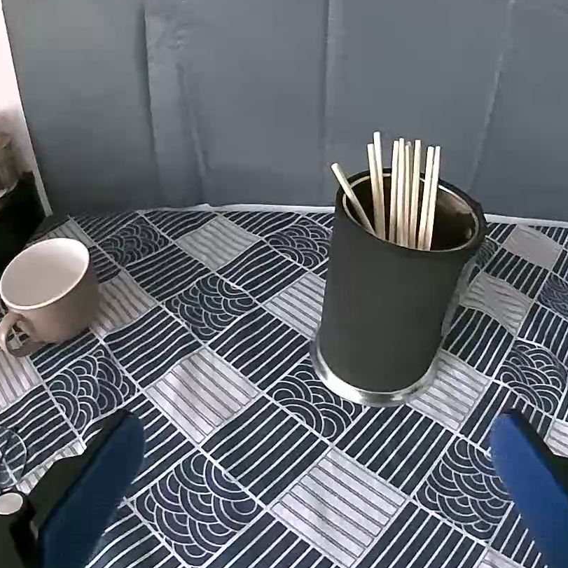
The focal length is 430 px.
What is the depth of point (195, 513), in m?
0.278
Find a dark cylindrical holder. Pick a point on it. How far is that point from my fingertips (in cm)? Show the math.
Where the fingertips would meet: pixel (313, 404), depth: about 13.1 cm
Dark cylindrical holder: pixel (388, 295), depth: about 28.2 cm
Ahead = object depth - fingertip depth = 28.2 - 13.1 = 15.1 cm
Right of the fingertips: about 4.9 cm
Down from the fingertips: about -3.2 cm
Straight-line distance = sqrt(ahead^2 + right^2 + down^2) = sqrt(15.1^2 + 4.9^2 + (-3.2)^2) = 16.2 cm
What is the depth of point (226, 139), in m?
0.484
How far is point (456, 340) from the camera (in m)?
0.417
